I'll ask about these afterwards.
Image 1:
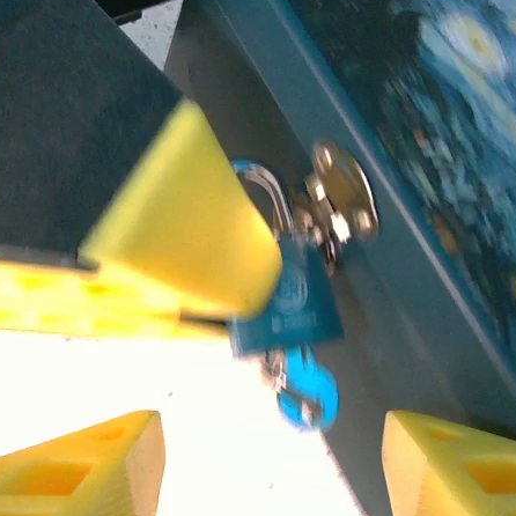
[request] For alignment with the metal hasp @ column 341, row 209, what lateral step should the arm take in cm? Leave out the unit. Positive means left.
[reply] -1.4
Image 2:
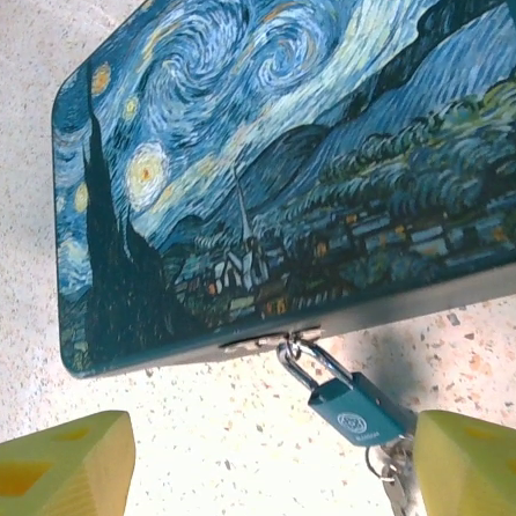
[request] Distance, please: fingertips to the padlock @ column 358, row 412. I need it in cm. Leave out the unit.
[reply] 6.3
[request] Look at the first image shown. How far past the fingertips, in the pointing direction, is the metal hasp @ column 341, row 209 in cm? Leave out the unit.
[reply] 2.1
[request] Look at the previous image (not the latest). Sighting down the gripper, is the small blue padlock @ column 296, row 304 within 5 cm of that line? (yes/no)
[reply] yes
